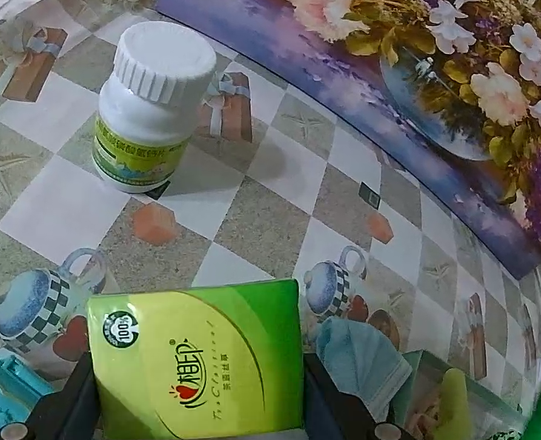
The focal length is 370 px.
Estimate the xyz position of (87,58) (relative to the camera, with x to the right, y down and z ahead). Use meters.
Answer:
(-0.147, -0.143, 0.269)

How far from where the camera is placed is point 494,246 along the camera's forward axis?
44.2 centimetres

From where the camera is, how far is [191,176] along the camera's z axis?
26.1cm

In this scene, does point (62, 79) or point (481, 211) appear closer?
point (62, 79)

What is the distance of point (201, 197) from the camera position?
0.257m

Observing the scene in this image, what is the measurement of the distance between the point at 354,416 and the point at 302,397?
0.019 meters

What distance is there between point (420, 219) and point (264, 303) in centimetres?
31.7

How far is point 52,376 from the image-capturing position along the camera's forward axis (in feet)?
0.517

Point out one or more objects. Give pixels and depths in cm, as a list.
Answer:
- flower painting (429, 13): 30.1 cm
- white pill bottle (150, 110): 17.2 cm

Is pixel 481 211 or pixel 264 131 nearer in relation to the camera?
pixel 264 131

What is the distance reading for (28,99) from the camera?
0.731 ft

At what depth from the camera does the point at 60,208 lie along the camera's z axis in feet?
0.665

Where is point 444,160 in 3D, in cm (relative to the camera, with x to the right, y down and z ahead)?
(20.2, -7.1, 39.2)

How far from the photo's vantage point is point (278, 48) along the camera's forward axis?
355 millimetres

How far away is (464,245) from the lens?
40.8cm

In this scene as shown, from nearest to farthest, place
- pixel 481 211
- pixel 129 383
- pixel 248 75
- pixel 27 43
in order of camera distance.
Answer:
pixel 129 383, pixel 27 43, pixel 248 75, pixel 481 211

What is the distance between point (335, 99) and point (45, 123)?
0.919 ft

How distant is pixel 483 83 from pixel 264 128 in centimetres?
24.3
